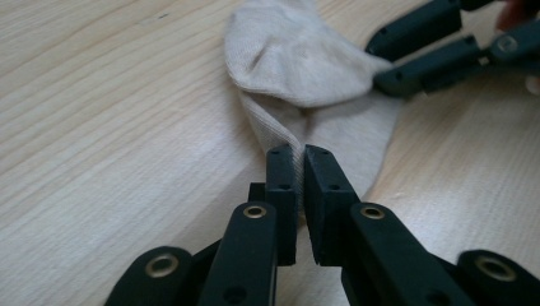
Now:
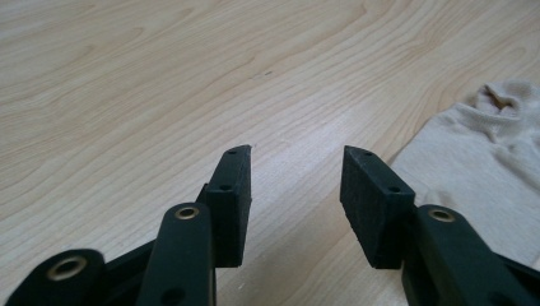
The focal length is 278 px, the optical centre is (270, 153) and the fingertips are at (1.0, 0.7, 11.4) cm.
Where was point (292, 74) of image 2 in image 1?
[196, 17]
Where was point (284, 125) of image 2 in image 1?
[180, 88]
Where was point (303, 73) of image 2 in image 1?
[211, 16]
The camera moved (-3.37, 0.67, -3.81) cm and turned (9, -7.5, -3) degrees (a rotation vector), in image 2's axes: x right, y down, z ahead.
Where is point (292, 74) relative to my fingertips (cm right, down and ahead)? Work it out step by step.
Same point in image 1: (196, 17)
Lens distortion: small
Corrected for the turn = (196, 17) rotated by (-9, 7.5, 3) degrees = (243, 68)
Parallax in x = 243 - 292 = -49 px
Pixels from centre = 243 - 270 = -27 px
Depth = (focal length · move right - pixels from centre · move ahead) / parallax = (278 · (-3.37) - (-27) · (-3.81)) / (-49) = (-936.86 - 102.87) / (-49) = -1039.73 / (-49) = 21.2 cm
Right of the camera = (x - centre x) · depth / focal length = (292 - 270) · 21.2 / 278 = 1.7 cm
Down from the camera = (y - centre y) · depth / focal length = (74 - 153) · 21.2 / 278 = -6.0 cm
Offset = (right, down, depth) - fingertips = (1.7, -6.0, 21.2) - (1.0, 0.7, 11.4) = (0.7, -6.7, 9.8) cm
Would closing now pinch that exact spot? no
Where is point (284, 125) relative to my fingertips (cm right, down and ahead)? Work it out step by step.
Same point in image 1: (180, 88)
Lens distortion: small
Corrected for the turn = (180, 88) rotated by (-9, 7.5, 3) degrees = (223, 131)
Parallax in x = 223 - 284 = -61 px
Pixels from centre = 223 - 270 = -47 px
Depth = (focal length · move right - pixels from centre · move ahead) / parallax = (278 · (-3.37) - (-47) · (-3.81)) / (-61) = (-936.86 - 179.07) / (-61) = -1115.93 / (-61) = 18.3 cm
Right of the camera = (x - centre x) · depth / focal length = (284 - 270) · 18.3 / 278 = 0.9 cm
Down from the camera = (y - centre y) · depth / focal length = (125 - 153) · 18.3 / 278 = -1.8 cm
Offset = (right, down, depth) - fingertips = (0.9, -1.8, 18.3) - (1.0, 0.7, 11.4) = (-0.1, -2.5, 6.9) cm
Would closing now pinch that exact spot? no
